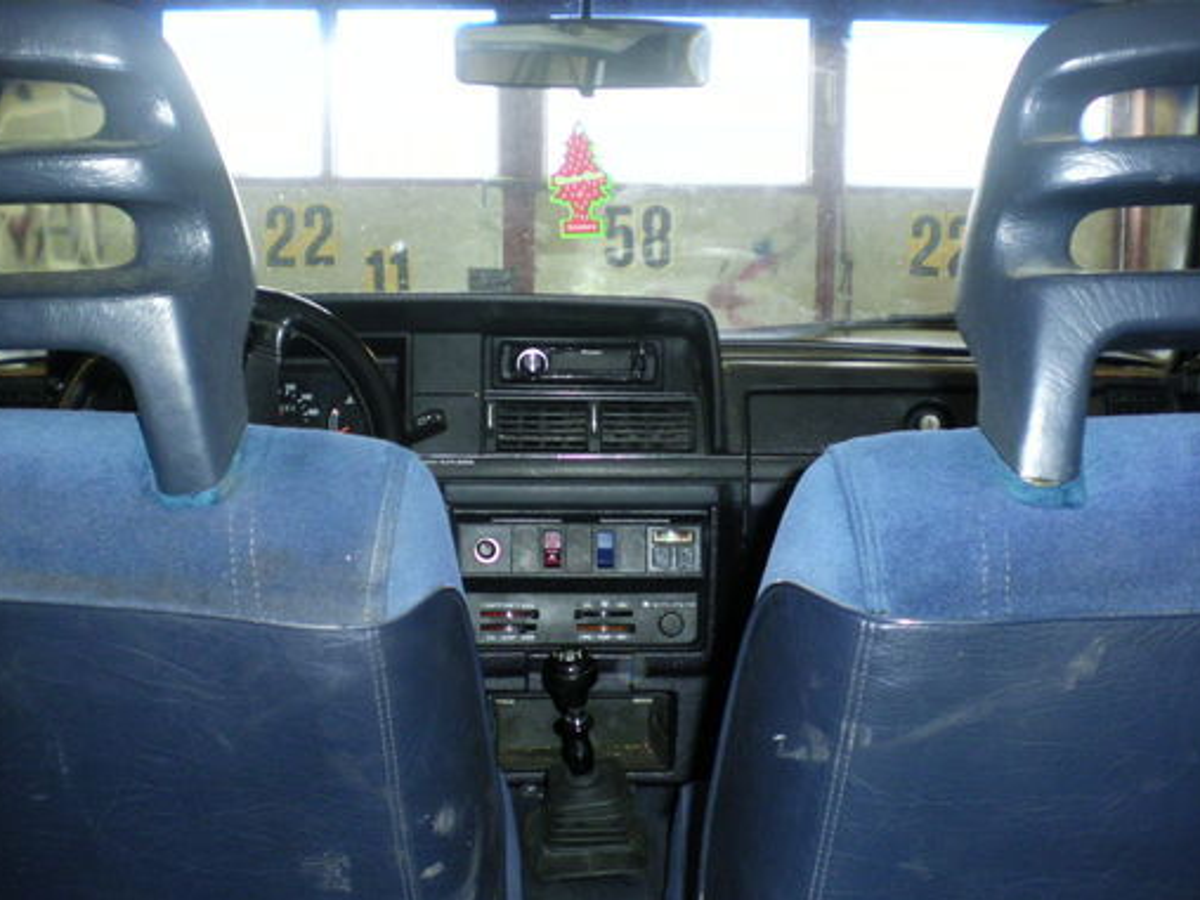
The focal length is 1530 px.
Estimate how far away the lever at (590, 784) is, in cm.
142.0
